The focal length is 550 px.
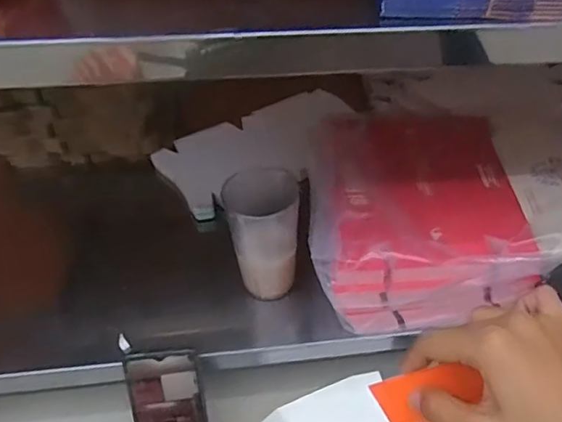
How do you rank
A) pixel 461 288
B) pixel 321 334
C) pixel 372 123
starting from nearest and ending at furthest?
pixel 461 288
pixel 321 334
pixel 372 123

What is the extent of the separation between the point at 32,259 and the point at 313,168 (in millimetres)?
379

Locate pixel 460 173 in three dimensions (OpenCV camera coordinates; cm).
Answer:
(23.4, -4.9, 68.5)

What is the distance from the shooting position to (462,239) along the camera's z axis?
601 millimetres

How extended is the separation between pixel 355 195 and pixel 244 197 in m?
0.15

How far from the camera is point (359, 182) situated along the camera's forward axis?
689 mm

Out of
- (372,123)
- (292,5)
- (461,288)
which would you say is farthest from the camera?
(372,123)

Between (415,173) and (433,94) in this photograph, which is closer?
(415,173)

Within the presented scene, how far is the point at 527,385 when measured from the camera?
8.88 inches

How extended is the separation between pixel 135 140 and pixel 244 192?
1.071 ft

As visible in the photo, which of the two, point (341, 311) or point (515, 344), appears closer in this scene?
point (515, 344)

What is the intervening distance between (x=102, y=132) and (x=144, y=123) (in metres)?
0.07

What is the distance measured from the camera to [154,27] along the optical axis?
62.2cm

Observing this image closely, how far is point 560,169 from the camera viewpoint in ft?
2.44

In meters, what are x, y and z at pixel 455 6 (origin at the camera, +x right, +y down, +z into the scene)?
(0.123, -0.141, 0.376)

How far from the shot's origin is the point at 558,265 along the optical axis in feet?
1.91

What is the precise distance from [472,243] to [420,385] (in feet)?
1.17

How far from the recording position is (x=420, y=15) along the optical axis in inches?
15.09

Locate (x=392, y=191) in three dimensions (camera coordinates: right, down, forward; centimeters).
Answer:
(14.1, -2.4, 66.4)

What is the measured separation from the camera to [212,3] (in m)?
0.64

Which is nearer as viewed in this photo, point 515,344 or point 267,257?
point 515,344

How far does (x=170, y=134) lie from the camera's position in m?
0.86

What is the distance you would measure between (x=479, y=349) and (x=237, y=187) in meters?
0.40
